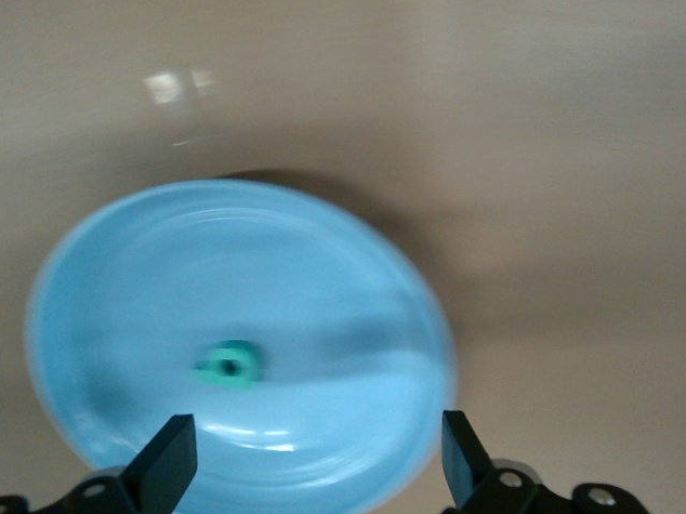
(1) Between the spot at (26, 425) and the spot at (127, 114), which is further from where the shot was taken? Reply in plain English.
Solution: Farther: the spot at (26, 425)
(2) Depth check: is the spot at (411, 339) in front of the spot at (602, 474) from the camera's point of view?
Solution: yes
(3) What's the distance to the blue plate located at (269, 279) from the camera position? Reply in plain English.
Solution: Its depth is about 0.201 m.
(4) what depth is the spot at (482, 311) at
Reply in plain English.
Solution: It's 0.206 m away.
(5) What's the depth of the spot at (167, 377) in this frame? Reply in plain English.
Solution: It's roughly 0.224 m from the lens.
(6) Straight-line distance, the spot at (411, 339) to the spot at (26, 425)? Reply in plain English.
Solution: Best guess: 0.234 m.
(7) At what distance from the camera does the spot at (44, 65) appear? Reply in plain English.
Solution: Roughly 0.178 m from the viewpoint.
